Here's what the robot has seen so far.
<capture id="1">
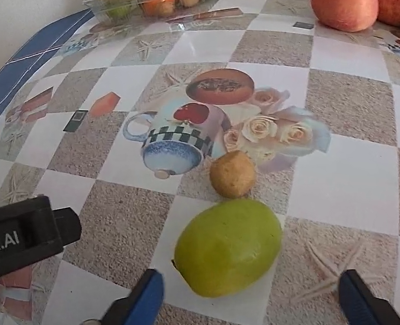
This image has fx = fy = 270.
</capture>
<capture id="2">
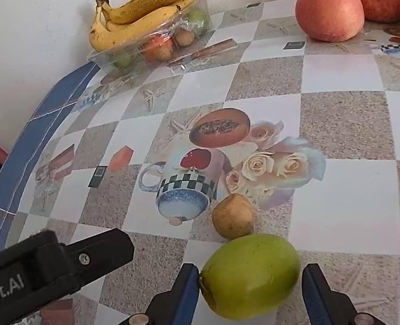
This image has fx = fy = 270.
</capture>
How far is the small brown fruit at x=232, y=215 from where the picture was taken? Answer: 0.141 m.
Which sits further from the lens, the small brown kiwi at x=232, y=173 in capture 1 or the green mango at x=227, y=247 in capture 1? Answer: The small brown kiwi.
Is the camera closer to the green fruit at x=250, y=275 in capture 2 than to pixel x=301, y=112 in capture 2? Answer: Yes.
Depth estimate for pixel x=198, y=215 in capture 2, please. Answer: 0.175 m.
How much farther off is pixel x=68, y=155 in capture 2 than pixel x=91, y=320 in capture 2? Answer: 0.152 m.
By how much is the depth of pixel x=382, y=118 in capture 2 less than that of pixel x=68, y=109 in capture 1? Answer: 0.090 m.
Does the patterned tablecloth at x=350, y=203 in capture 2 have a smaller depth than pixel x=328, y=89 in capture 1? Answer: Yes.
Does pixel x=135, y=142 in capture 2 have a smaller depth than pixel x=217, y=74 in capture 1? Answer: No.
